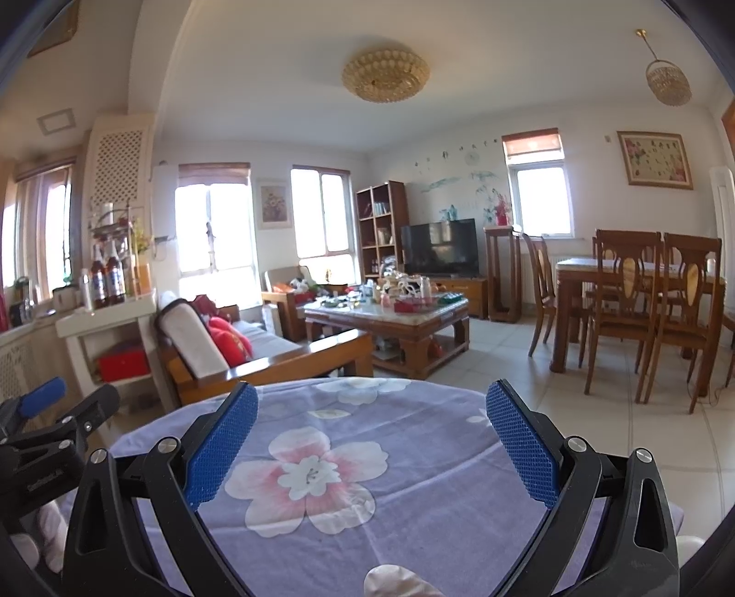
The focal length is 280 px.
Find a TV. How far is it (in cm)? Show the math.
Position in the image: (440, 247)
Opposite edges: (437, 222), (442, 274)
Apparent span = √((442 - 437)² + (274 - 222)²) = 52 px
Actual span ≈ 71.6 cm
Depth = focal length × actual span / apparent span = 280 × 71.6 / 52 = 385.5 cm
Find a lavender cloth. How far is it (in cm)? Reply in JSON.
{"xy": [455, 517], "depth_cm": 16.9}
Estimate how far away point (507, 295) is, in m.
3.19
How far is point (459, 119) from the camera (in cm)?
315.6
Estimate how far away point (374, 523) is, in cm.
17.5
